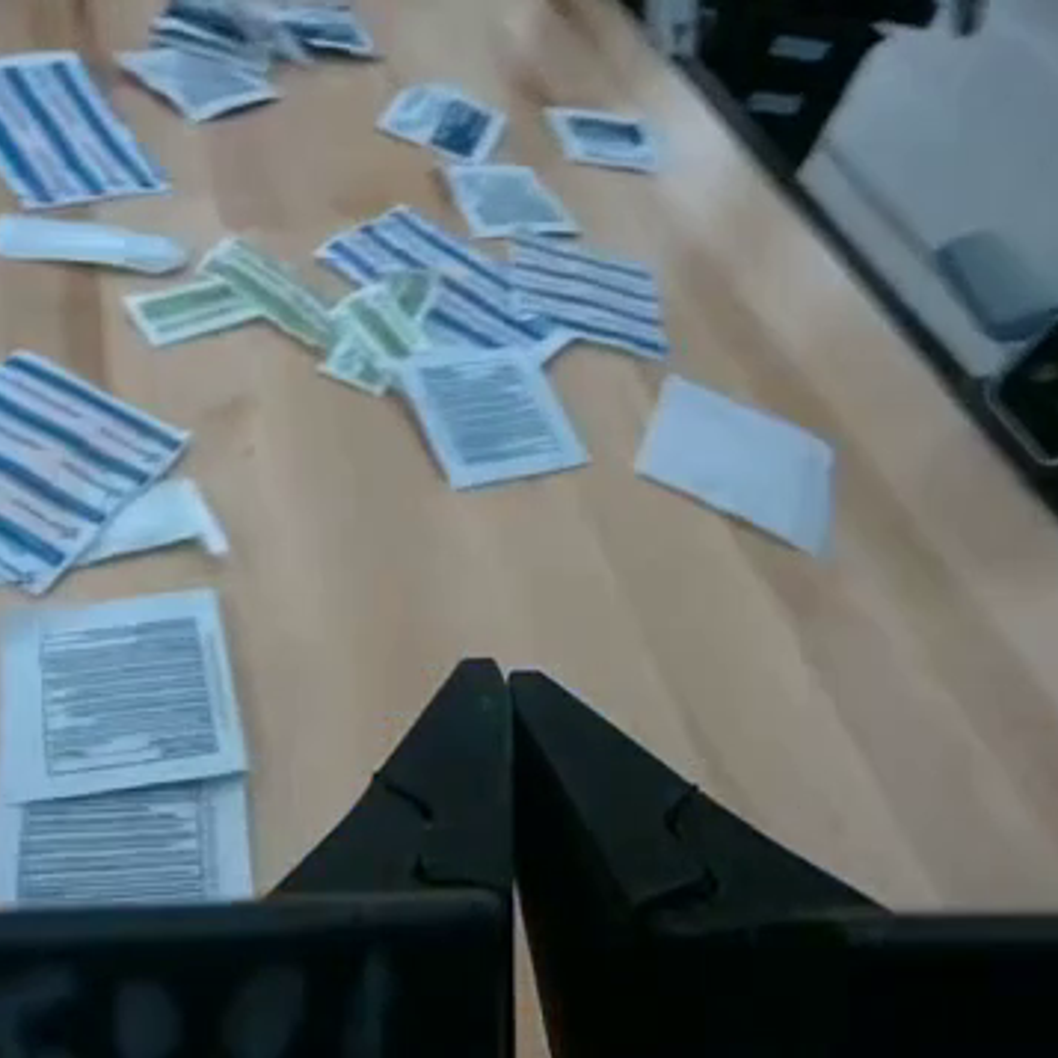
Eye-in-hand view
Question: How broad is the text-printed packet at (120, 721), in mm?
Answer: about 48 millimetres

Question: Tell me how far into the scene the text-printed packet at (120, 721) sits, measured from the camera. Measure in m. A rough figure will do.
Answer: about 0.21 metres

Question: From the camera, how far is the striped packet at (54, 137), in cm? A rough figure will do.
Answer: about 34 centimetres

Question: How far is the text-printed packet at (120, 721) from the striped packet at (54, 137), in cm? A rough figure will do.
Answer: about 24 centimetres

